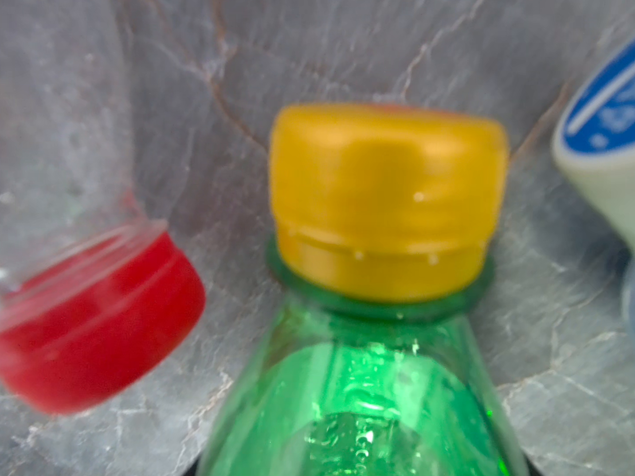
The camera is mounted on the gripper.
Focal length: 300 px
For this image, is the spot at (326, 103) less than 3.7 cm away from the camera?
No

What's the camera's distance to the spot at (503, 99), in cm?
~5.7 cm

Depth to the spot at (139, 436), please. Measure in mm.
~136 mm

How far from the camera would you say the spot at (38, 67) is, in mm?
~78 mm

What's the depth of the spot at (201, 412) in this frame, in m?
~0.121 m

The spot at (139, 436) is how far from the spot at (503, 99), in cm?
~16.9 cm

